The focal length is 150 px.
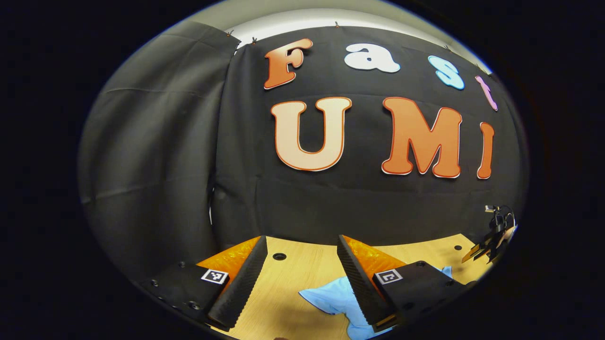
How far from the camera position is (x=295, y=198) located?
634 mm

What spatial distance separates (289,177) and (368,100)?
1.559 ft

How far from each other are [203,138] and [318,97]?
515mm

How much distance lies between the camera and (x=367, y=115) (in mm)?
485

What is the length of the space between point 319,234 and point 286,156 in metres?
0.424

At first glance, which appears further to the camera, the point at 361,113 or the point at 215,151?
the point at 215,151

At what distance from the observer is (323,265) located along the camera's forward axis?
48.7 cm

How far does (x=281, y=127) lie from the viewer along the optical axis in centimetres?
60.7

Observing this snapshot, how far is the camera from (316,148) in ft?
1.876

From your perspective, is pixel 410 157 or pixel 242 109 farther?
pixel 242 109

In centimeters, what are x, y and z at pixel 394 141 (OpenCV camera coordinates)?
(33.4, -12.9, 46.2)

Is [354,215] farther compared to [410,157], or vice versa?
[354,215]

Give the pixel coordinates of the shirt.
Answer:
(331, 298)

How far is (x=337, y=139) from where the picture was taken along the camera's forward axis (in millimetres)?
535

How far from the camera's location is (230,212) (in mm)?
623

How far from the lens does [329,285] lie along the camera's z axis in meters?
0.350

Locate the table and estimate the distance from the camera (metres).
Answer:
(302, 269), 0.462 metres

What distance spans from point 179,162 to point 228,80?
540 millimetres

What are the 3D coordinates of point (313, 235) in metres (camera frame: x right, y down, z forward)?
(0.055, 0.331, 0.648)
